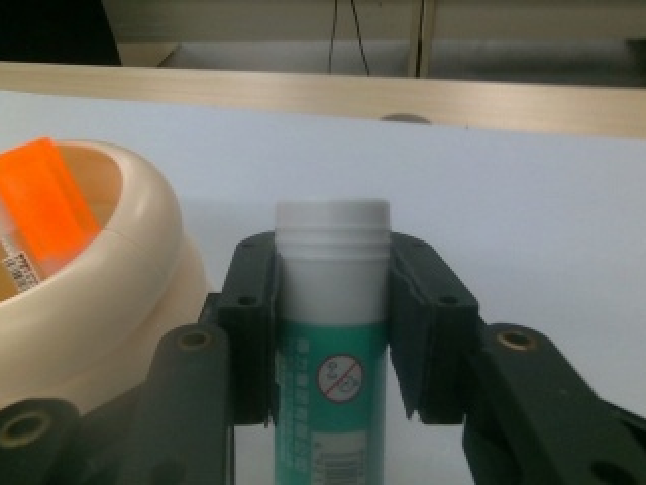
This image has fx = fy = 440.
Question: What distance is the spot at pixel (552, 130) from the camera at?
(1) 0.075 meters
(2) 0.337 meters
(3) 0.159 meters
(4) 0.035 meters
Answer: (2) 0.337 meters

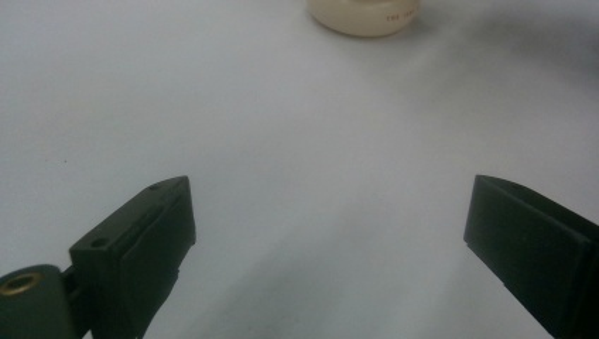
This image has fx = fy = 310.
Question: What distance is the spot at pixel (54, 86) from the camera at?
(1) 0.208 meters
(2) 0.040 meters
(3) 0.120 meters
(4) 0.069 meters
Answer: (1) 0.208 meters

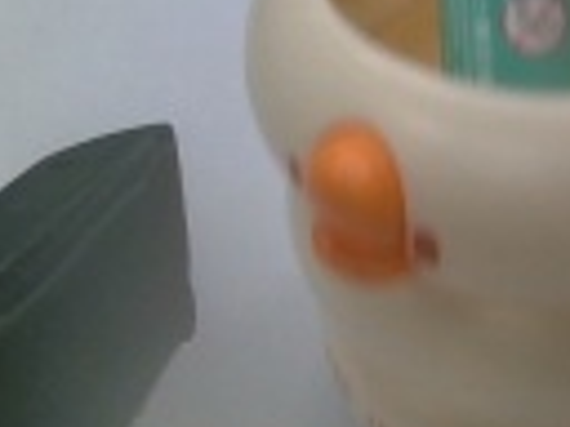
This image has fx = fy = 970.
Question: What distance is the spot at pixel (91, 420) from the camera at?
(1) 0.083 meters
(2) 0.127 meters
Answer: (1) 0.083 meters

